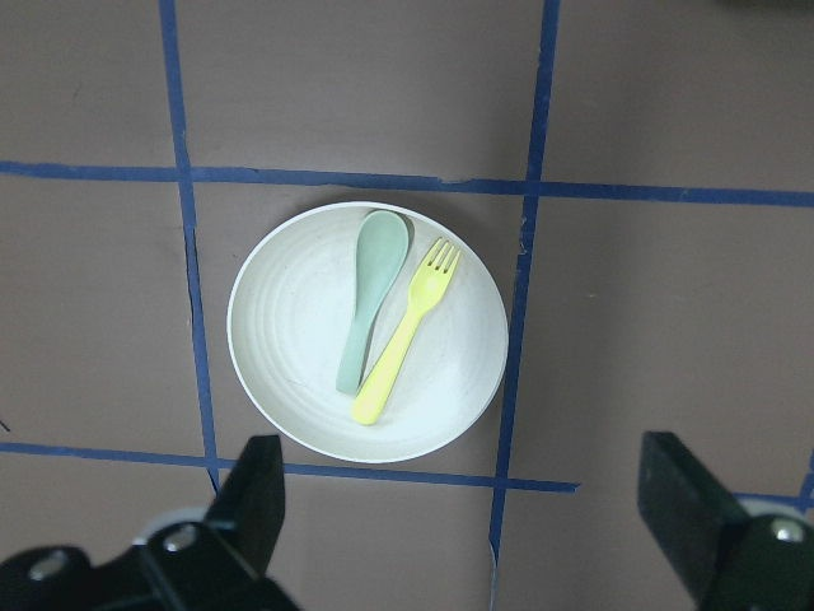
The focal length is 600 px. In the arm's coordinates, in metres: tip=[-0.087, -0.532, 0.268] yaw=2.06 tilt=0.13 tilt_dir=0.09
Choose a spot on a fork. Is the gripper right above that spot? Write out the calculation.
Fork: at (434, 274)
Spot straight below the gripper: (461, 244)
Error right in the image ~ -0.019 m
Error up in the image ~ -0.024 m
Image right, in the arm's axes = (cos(yaw), sin(yaw)) = (cos(2.06), sin(2.06)) = (-0.470, 0.883)
Image up, in the arm's axes = (-sin(yaw), cos(yaw)) = (-0.883, -0.470)
Move = error right * image right + error up * image up = -0.019 * (-0.470, 0.883) + (-0.024) * (-0.883, -0.470) = (0.030, -0.005) m
Goal = tip + move = (-0.087, -0.532) + (0.030, -0.005) = (-0.057, -0.537) m
Length of the move = sqrt(0.030**2 + (-0.005)**2) = 0.030 m
Lined up (within 0.02 m)? 0.030 >= 0.02, so no
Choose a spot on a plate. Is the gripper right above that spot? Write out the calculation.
Plate: at (293, 298)
Spot straight below the gripper: (461, 244)
Error right in the image ~ -0.122 m
Error up in the image ~ -0.045 m
Image right, in the arm's axes = (cos(yaw), sin(yaw)) = (cos(2.06), sin(2.06)) = (-0.470, 0.883)
Image up, in the arm's axes = (-sin(yaw), cos(yaw)) = (-0.883, -0.470)
Move = error right * image right + error up * image up = -0.122 * (-0.470, 0.883) + (-0.045) * (-0.883, -0.470) = (0.097, -0.087) m
Goal = tip + move = (-0.087, -0.532) + (0.097, -0.087) = (0.010, -0.619) m
Length of the move = sqrt(0.097**2 + (-0.087)**2) = 0.130 m
Lined up (within 0.02 m)? 0.130 >= 0.02, so no
